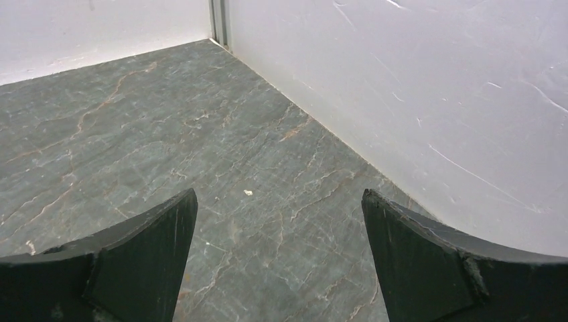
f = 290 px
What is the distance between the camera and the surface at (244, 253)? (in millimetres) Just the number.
270
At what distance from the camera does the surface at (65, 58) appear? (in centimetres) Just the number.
47.4
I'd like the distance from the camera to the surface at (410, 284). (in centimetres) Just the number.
9.4
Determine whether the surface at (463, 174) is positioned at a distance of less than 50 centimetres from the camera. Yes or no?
yes
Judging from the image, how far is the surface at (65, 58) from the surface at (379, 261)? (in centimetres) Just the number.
57.4
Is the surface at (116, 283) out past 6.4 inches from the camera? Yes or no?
no
